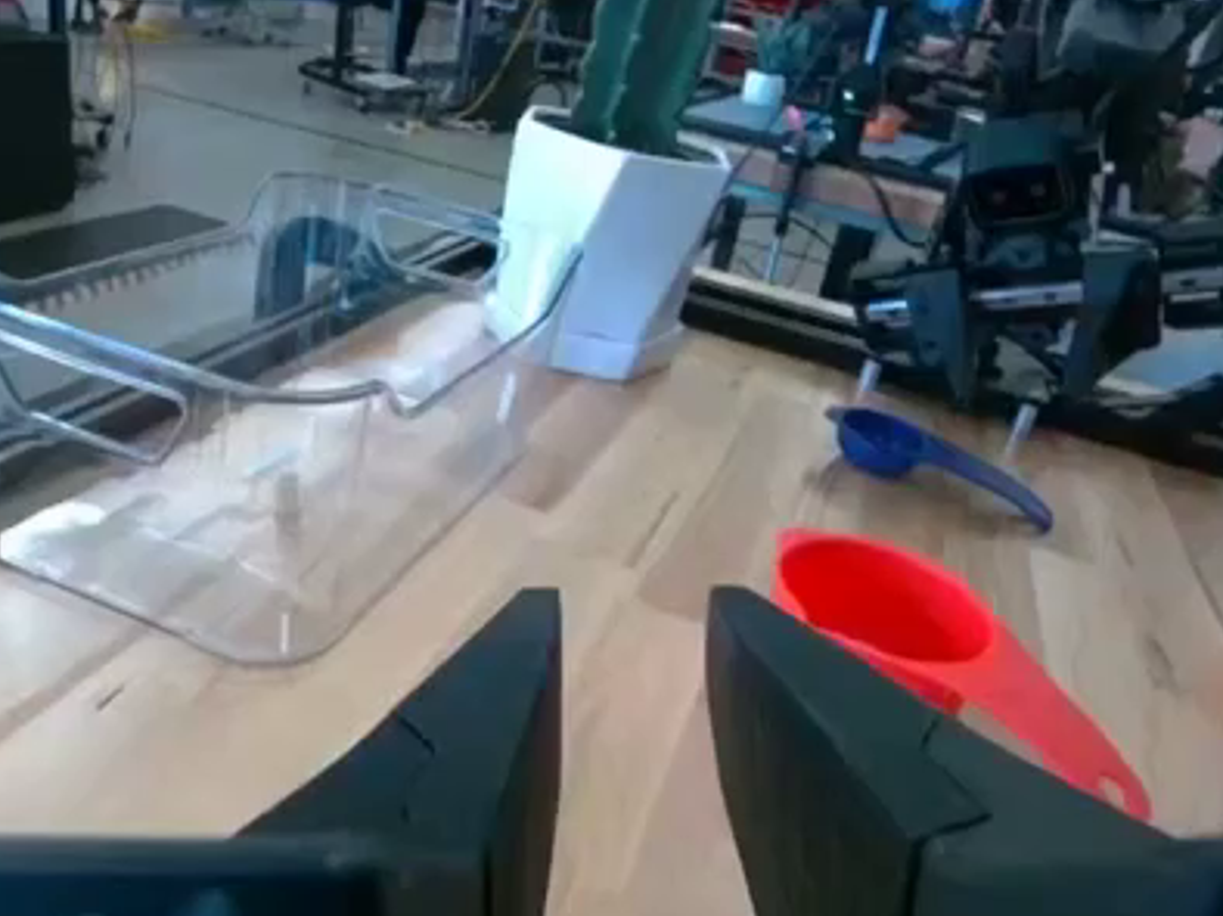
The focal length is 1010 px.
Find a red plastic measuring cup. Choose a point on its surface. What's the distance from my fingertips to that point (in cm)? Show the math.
Where the fingertips would meet: pixel (645, 639), depth ≈ 11.0 cm
Red plastic measuring cup: pixel (861, 588), depth ≈ 39.0 cm
Forward = object depth - fingertip depth = 39.0 - 11.0 = 28.0 cm
Right of the fingertips ≈ 11.0 cm
Down from the fingertips ≈ 3.0 cm
Straight-line distance = sqrt(forward^2 + right^2 + down^2) = sqrt(28.0^2 + 11.0^2 + 3.0^2) = 30.2 cm
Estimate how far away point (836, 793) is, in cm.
7.1
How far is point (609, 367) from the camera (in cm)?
63.0
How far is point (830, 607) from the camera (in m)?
0.390
